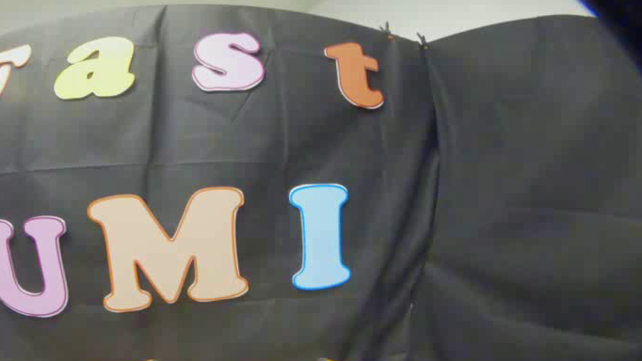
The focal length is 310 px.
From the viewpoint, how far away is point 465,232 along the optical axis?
0.867 m

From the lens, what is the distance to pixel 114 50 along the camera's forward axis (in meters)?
0.637

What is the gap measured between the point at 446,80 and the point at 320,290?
35.50 inches

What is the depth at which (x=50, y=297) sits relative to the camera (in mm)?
465

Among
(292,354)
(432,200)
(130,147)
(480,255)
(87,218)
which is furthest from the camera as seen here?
(432,200)

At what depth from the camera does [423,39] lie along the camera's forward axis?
106.2 cm

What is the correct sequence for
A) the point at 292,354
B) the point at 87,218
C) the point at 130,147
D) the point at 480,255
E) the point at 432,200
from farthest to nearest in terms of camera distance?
the point at 432,200, the point at 480,255, the point at 292,354, the point at 130,147, the point at 87,218

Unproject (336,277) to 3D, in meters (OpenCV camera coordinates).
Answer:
(0.049, 0.296, 0.795)

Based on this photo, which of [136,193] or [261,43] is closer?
[136,193]

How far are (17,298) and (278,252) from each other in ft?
2.311

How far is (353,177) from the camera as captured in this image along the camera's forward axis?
86.8cm

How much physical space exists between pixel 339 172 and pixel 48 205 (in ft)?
2.463

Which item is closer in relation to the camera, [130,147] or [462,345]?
[130,147]

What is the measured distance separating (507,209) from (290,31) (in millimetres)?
858

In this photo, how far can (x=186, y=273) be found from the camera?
62.5 centimetres

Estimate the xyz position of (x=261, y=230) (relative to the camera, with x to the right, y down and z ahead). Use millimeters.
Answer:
(-143, 138, 723)

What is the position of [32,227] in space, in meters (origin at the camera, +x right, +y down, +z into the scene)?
(-0.655, 0.084, 0.475)

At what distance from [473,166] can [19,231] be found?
125.8 cm

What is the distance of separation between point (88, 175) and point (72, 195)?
0.216 ft

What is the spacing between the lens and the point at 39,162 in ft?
1.670

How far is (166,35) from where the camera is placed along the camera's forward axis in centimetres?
70.9

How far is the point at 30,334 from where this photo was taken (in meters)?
0.410
